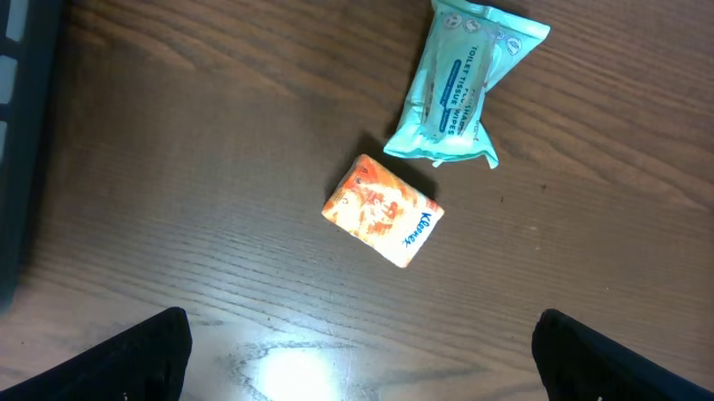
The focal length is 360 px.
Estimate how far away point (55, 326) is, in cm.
26.7
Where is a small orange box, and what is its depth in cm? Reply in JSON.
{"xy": [377, 207], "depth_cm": 25.6}
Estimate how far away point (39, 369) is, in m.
0.27
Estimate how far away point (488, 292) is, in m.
0.30
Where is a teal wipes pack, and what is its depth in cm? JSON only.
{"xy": [482, 39], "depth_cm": 24.2}
